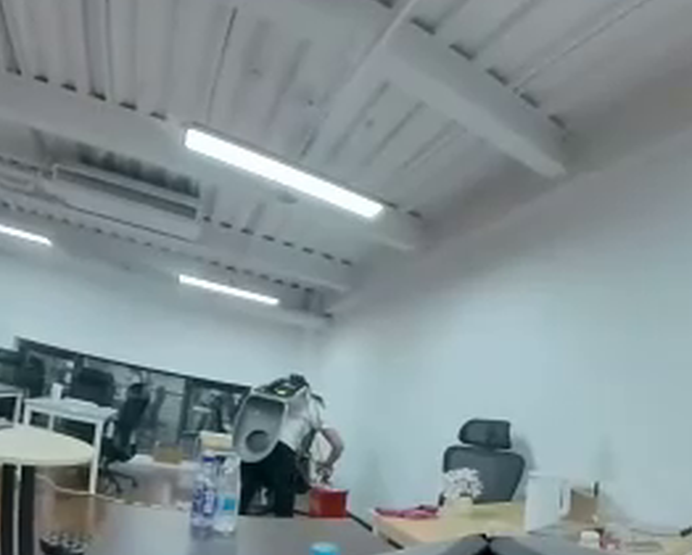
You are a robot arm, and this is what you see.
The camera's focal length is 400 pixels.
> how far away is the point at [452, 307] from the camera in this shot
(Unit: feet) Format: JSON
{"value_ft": 10.2}
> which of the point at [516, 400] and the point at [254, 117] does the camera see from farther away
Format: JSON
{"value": "point at [254, 117]"}
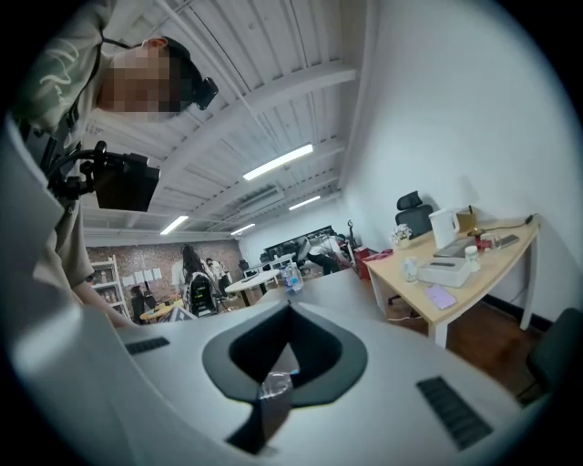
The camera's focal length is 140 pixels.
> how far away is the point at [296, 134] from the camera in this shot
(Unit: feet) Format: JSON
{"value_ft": 7.6}
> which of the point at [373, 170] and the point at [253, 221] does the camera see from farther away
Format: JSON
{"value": "point at [253, 221]"}
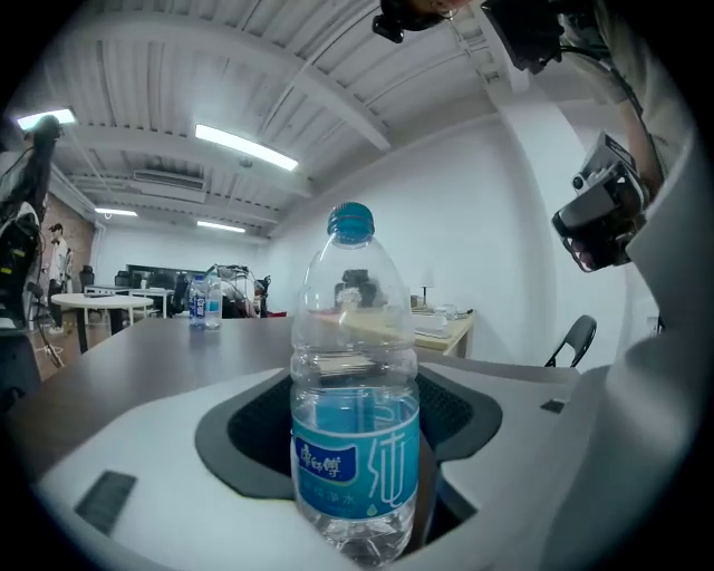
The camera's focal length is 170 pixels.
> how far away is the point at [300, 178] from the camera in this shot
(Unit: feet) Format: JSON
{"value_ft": 9.2}
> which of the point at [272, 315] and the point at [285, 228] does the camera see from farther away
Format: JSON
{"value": "point at [285, 228]"}
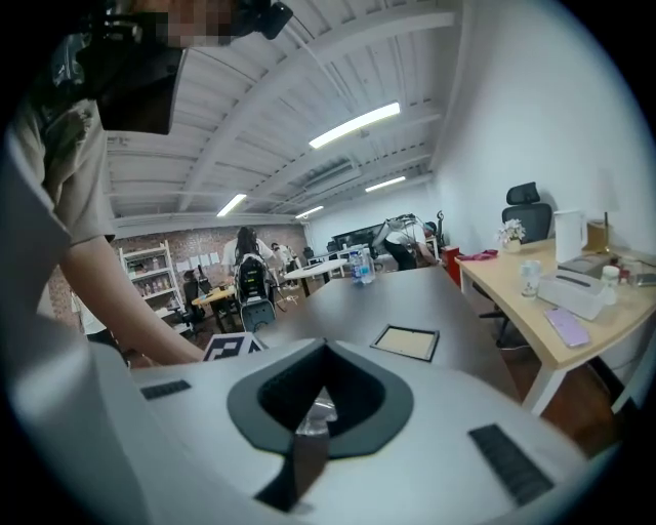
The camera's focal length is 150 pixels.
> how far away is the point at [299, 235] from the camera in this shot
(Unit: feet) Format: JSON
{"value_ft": 17.1}
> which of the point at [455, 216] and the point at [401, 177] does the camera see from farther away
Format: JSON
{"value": "point at [401, 177]"}
